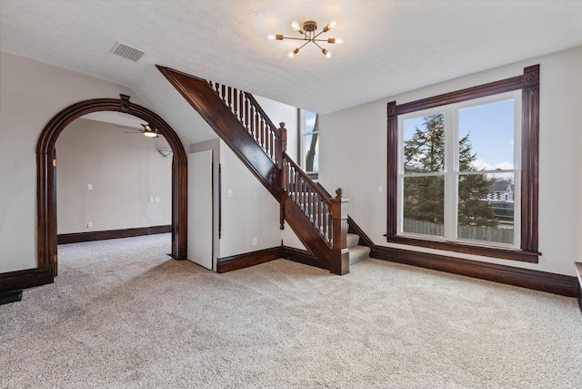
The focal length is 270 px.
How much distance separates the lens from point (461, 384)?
1728mm

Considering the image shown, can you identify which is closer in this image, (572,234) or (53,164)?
(572,234)

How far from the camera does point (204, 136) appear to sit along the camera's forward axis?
4.33 m

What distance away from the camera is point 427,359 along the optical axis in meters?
1.99

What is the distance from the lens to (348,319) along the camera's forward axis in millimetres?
2592

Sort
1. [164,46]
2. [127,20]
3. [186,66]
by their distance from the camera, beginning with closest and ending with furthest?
[127,20] → [164,46] → [186,66]

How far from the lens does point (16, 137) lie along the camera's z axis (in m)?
3.38

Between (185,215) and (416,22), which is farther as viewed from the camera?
(185,215)

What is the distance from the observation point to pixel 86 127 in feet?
21.3

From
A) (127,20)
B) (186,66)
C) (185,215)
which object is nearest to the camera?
(127,20)

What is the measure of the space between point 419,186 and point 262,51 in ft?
10.5

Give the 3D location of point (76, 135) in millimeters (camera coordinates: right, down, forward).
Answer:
(-5037, -1390, 6352)

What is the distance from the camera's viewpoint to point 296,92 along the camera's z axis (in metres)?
4.45

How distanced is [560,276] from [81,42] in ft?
19.9

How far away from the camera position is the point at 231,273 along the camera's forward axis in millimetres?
4023

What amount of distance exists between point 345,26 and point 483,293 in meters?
3.38

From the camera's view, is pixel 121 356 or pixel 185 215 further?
pixel 185 215

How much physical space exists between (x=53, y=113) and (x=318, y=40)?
359 cm

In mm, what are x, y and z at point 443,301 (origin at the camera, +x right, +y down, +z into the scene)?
(1693, 1193, 3002)

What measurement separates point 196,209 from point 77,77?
8.07 ft

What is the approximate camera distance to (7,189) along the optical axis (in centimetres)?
332

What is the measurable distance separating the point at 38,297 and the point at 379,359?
3757mm

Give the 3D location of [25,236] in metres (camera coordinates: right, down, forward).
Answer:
(-3.37, 0.53, 3.42)
